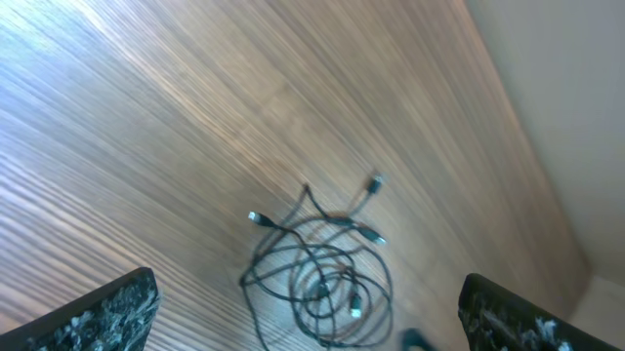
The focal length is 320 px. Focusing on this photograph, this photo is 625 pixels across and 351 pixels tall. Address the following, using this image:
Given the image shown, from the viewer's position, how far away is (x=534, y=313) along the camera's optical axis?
69 mm

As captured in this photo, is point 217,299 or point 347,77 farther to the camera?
point 347,77

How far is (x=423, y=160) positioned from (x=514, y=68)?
0.713 feet

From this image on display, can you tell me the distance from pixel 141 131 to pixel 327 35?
0.23 meters

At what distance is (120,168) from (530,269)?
77.2cm

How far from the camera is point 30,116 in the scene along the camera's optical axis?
0.26 m

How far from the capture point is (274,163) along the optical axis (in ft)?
1.18

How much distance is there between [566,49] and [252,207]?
464 mm

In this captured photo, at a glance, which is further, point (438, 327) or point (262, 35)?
point (438, 327)

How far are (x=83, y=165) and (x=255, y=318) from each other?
24.9 cm

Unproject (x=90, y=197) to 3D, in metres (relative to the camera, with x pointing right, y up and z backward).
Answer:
(-0.202, -0.019, -0.284)

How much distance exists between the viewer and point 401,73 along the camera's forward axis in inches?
16.64

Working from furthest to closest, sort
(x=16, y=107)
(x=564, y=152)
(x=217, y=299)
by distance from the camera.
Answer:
(x=564, y=152), (x=217, y=299), (x=16, y=107)

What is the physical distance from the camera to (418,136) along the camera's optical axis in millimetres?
455

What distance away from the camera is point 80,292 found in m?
0.29

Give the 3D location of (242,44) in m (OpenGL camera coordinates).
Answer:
(-0.072, 0.135, -0.323)

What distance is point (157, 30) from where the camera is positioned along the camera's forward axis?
287mm

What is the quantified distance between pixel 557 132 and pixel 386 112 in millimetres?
349

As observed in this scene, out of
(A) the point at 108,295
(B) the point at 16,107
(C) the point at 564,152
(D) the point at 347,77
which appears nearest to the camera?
(A) the point at 108,295

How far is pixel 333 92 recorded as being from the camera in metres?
0.38

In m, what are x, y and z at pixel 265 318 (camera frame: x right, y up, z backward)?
(-0.060, -0.175, -0.389)

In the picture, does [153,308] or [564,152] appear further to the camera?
[564,152]

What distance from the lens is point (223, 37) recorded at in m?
0.31
